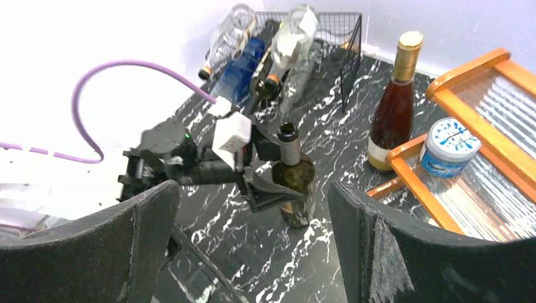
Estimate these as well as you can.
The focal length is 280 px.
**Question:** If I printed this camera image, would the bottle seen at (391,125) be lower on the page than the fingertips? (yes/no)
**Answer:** No

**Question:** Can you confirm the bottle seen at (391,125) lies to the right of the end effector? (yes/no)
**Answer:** Yes

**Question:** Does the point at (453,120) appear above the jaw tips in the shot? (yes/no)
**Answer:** Yes

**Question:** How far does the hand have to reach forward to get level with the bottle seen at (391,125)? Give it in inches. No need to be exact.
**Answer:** About 10 in

